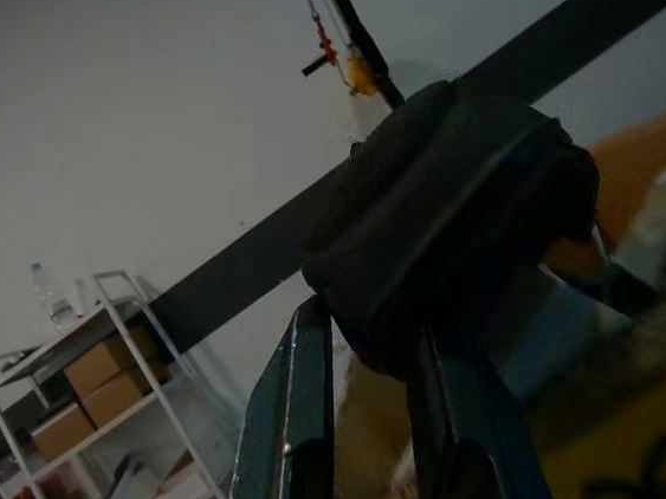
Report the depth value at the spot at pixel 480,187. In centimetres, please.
9.3 centimetres.

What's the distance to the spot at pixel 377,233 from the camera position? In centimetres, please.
10.0 centimetres.

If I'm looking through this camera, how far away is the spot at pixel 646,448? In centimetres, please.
11.9 centimetres.

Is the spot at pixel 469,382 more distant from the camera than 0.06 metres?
Yes.

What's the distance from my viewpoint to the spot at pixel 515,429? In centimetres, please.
7.1 centimetres.

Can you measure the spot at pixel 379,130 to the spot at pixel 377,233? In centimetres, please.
3.0 centimetres.

